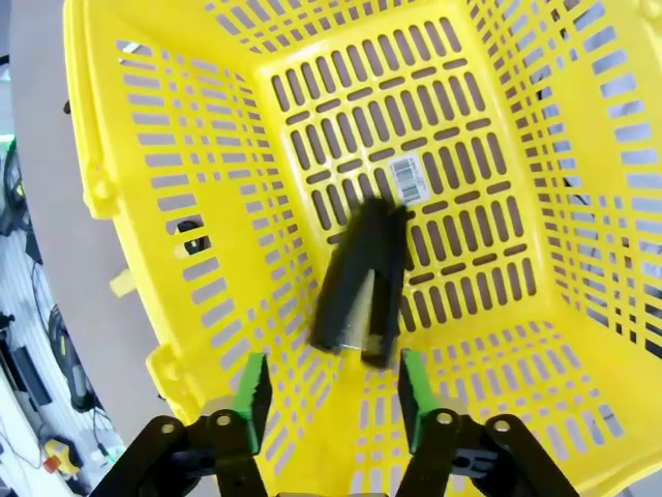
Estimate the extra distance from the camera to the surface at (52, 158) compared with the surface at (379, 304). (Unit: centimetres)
11.2cm
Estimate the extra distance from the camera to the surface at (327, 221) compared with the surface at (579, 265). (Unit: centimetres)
8.7cm
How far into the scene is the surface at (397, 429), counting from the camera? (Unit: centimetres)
23.0cm
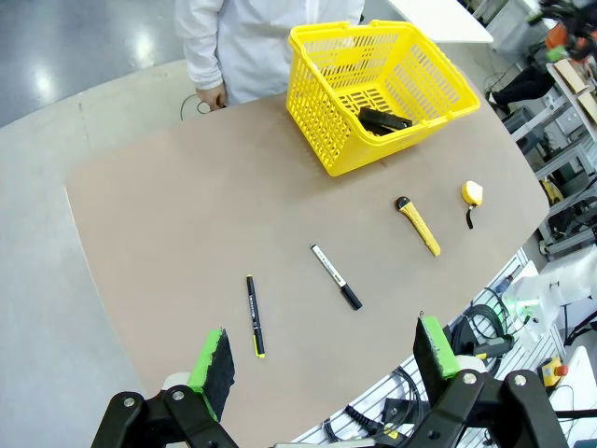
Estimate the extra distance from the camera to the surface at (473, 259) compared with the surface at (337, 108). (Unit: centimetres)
21.9cm
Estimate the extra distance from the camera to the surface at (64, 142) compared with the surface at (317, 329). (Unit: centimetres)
81.6cm
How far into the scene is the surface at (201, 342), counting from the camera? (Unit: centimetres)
48.8cm
